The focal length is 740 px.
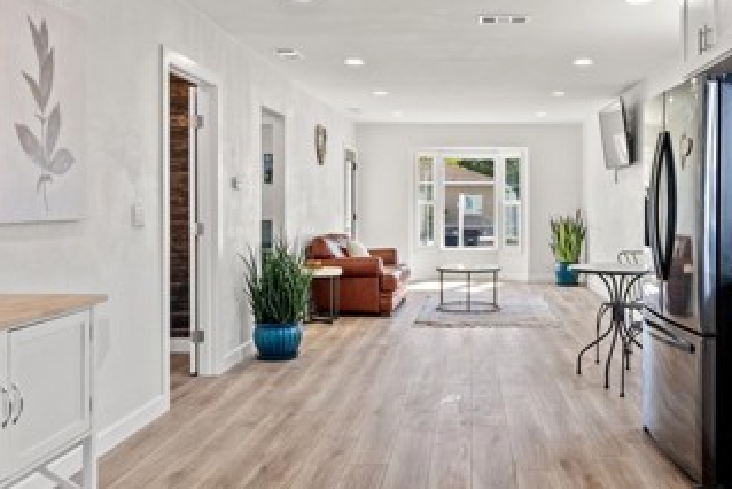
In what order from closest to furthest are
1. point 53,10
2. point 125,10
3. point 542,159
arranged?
point 53,10 → point 125,10 → point 542,159

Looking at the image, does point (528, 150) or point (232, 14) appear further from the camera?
point (528, 150)

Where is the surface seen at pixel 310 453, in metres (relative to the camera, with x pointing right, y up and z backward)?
(-0.24, -0.99, -3.62)

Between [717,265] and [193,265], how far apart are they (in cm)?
359

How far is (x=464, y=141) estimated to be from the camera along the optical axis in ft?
37.0

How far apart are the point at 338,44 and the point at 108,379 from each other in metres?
3.07

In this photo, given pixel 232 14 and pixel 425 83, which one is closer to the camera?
pixel 232 14

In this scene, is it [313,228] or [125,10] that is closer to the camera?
[125,10]

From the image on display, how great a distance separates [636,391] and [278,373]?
8.10 feet

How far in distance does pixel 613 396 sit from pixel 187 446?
2.48 metres

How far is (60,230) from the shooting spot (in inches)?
133

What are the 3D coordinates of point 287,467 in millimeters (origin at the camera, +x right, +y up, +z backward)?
(-332, -1000, -3453)

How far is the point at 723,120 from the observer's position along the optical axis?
110 inches

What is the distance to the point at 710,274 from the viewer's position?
9.29 feet

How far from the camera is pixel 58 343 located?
252cm

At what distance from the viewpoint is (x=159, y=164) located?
14.4 feet

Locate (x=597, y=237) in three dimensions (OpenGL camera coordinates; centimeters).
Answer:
(308, 9, -945)

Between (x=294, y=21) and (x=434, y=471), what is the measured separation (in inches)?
124

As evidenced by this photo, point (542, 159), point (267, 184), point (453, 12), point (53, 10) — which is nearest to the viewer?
point (53, 10)

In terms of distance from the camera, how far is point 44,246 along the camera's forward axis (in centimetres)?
326

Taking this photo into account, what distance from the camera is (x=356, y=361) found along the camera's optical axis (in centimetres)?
570

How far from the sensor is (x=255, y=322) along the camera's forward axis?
5856 mm

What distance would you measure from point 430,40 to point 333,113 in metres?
4.32
